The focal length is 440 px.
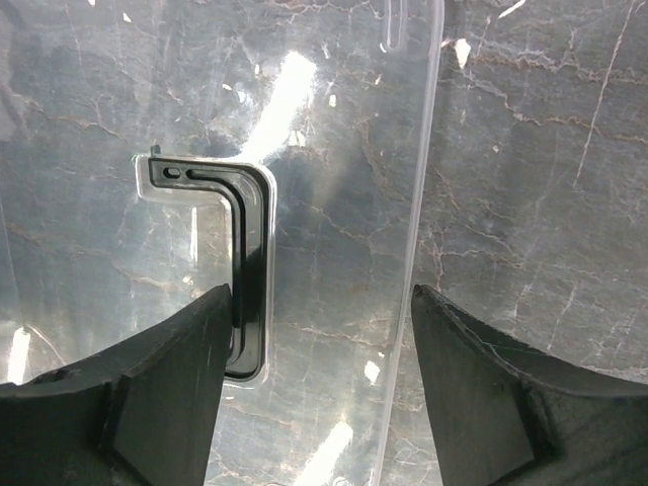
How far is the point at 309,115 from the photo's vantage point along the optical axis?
14.7cm

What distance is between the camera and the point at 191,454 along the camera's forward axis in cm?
10.3

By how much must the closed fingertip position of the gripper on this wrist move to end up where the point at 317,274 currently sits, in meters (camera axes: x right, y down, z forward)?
(-0.001, -0.005, 0.015)

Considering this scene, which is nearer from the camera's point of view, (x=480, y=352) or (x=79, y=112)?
(x=480, y=352)

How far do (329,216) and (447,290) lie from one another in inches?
1.96

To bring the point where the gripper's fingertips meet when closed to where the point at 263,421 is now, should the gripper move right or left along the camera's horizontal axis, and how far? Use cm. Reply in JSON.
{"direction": "left", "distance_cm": 2.5}

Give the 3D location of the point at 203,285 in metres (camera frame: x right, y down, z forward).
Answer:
(-0.048, 0.017, 0.175)

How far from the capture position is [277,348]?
0.18 metres

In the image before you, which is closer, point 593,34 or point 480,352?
point 480,352

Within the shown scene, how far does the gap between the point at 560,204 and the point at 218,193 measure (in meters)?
0.12

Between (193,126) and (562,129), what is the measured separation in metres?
0.12

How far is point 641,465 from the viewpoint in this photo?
0.150ft

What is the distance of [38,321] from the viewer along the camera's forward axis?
198 millimetres

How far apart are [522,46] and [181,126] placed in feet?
0.38

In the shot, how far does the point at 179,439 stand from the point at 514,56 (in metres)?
0.14

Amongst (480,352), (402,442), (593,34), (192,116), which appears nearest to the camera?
(480,352)

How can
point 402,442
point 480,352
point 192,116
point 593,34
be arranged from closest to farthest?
point 480,352, point 593,34, point 192,116, point 402,442

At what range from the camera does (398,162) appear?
0.15 metres

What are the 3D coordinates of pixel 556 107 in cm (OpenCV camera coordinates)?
(7.1, -4.1, 13.2)

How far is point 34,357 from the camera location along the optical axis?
20.5cm

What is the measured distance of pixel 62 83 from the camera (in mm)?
160

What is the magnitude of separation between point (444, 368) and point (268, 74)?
106 mm

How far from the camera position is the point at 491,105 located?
0.445ft

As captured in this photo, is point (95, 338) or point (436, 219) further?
point (95, 338)

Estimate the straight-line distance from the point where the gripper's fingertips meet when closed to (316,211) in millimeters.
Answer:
30

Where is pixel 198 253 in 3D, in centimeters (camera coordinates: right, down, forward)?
(-4.9, 0.4, 17.1)

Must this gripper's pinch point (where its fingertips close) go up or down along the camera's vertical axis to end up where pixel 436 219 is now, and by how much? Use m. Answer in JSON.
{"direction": "up", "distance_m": 0.025}
